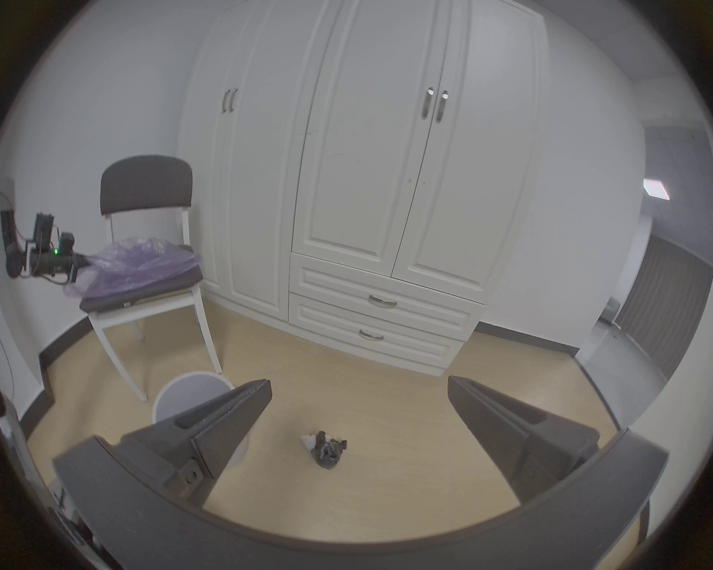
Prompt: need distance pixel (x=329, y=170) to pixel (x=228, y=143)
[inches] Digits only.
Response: 19.2

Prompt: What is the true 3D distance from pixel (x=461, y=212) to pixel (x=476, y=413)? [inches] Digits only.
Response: 25.2

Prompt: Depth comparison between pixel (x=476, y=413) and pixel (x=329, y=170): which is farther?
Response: pixel (x=329, y=170)

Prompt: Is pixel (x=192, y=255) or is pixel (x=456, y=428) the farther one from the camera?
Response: pixel (x=456, y=428)

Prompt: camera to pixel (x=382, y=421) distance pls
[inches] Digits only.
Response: 24.8

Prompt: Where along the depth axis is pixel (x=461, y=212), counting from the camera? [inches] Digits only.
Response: 21.9

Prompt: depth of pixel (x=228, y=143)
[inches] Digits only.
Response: 23.3

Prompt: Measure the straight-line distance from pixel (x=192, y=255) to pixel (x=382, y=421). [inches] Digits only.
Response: 33.4

